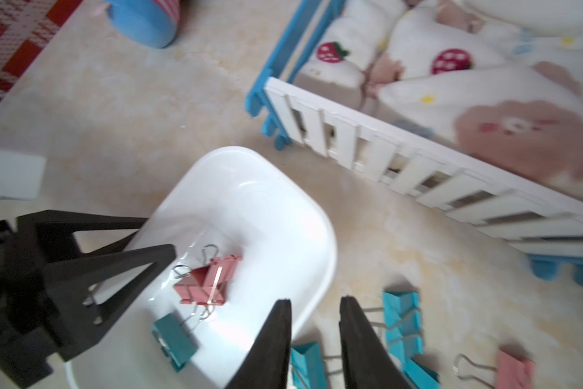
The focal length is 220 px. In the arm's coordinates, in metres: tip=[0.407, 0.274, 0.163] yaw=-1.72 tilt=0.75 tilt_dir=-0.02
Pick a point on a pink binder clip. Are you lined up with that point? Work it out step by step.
Pink binder clip: at (515, 370)
Spot straight below the gripper: (326, 290)
Offset right in the image ≈ 0.158 m
Offset up in the image ≈ -0.063 m
Image right, in the arm's axes = (cos(yaw), sin(yaw)) = (cos(-1.72), sin(-1.72)) = (-0.149, -0.989)
Image up, in the arm's axes = (-sin(yaw), cos(yaw)) = (0.989, -0.149)
Move = offset right × image right + offset up × image up = 0.158 × (-0.149, -0.989) + (-0.063) × (0.989, -0.149) = (-0.086, -0.147) m
New position = tip + move = (0.407, 0.274) + (-0.086, -0.147) = (0.321, 0.127) m
Length of the move = √((-0.086)² + (-0.147)²) = 0.170 m
Lined up (within 0.02 m)? 0.170 ≥ 0.02, so no
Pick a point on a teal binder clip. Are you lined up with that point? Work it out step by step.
Teal binder clip: at (400, 304)
Spot straight below the gripper: (326, 290)
Offset right in the image ≈ 0.066 m
Offset up in the image ≈ -0.015 m
Image right, in the arm's axes = (cos(yaw), sin(yaw)) = (cos(-1.72), sin(-1.72)) = (-0.149, -0.989)
Image up, in the arm's axes = (-sin(yaw), cos(yaw)) = (0.989, -0.149)
Move = offset right × image right + offset up × image up = 0.066 × (-0.149, -0.989) + (-0.015) × (0.989, -0.149) = (-0.025, -0.063) m
New position = tip + move = (0.407, 0.274) + (-0.025, -0.063) = (0.382, 0.211) m
Length of the move = √((-0.025)² + (-0.063)²) = 0.068 m
Lined up (within 0.02 m)? 0.068 ≥ 0.02, so no
